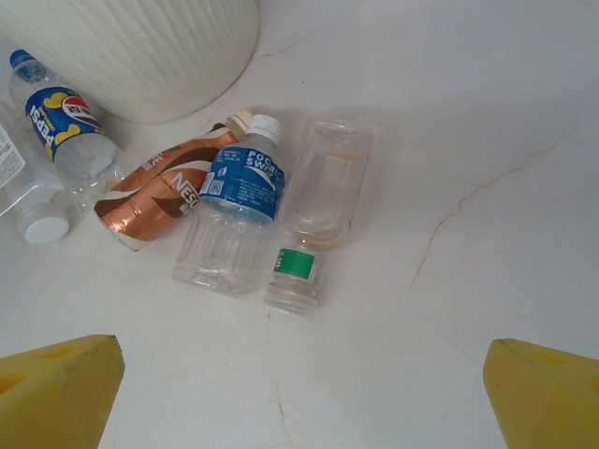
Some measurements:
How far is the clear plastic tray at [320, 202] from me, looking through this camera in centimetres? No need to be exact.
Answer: 34
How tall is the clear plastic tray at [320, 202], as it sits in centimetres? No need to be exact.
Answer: 5
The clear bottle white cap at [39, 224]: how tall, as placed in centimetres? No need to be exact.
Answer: 4
